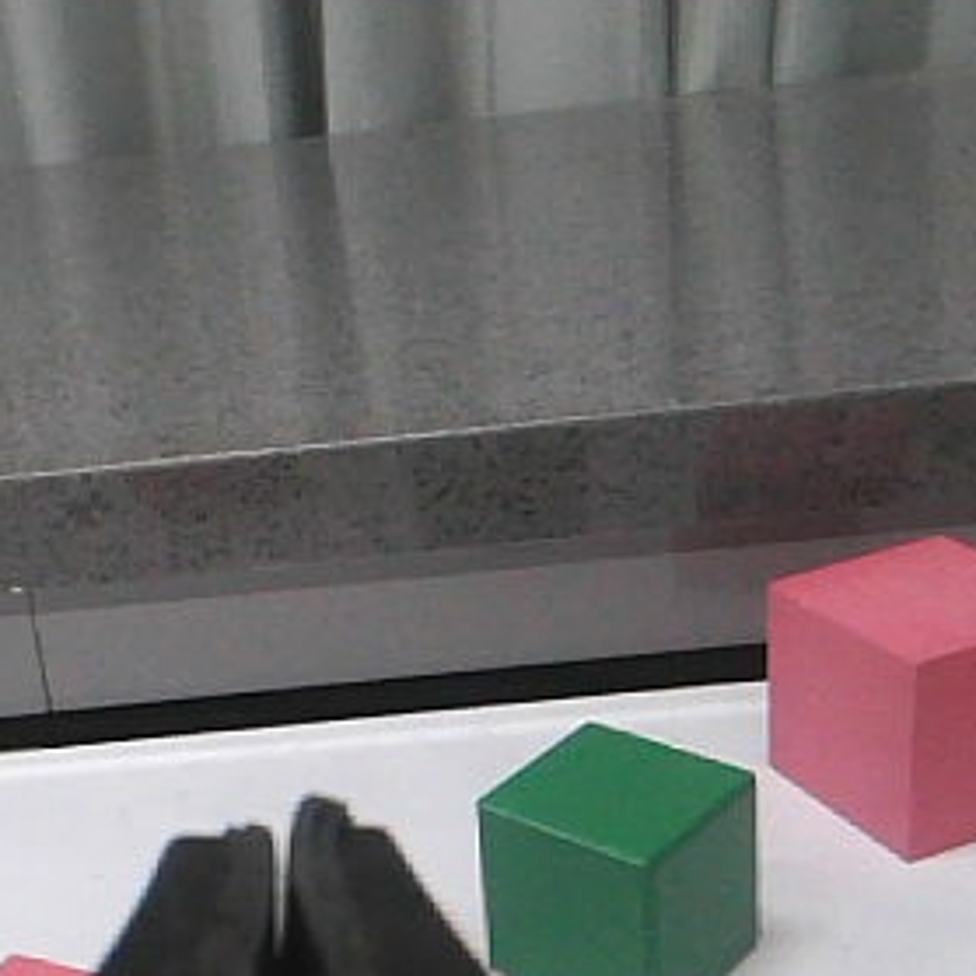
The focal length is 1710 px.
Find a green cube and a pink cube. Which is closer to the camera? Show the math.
Green cube: at (617, 841), depth ≈ 39.2 cm
Pink cube: at (928, 659), depth ≈ 43.6 cm
Comparison: 39.2 < 43.6
Answer: green cube
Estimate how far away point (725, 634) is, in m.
0.559
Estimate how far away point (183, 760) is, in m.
0.551
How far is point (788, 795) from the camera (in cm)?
49.3
